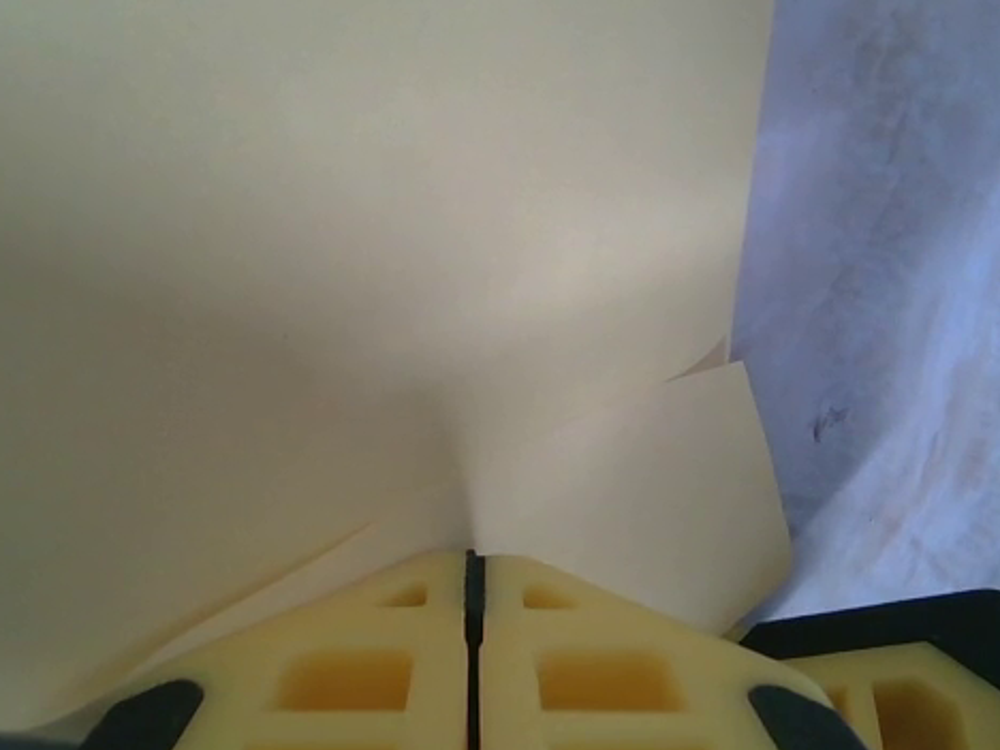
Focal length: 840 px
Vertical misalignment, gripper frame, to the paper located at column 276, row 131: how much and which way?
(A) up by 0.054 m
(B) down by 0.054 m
A
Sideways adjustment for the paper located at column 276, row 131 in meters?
Left by 0.016 m.
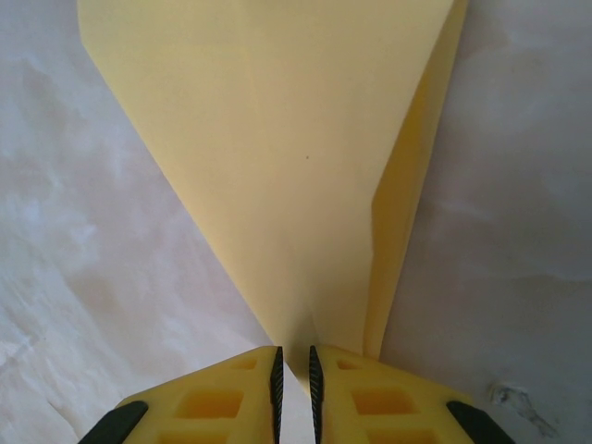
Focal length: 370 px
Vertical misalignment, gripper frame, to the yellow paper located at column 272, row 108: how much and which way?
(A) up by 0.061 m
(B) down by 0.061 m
A
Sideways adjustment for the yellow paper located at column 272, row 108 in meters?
Left by 0.006 m.
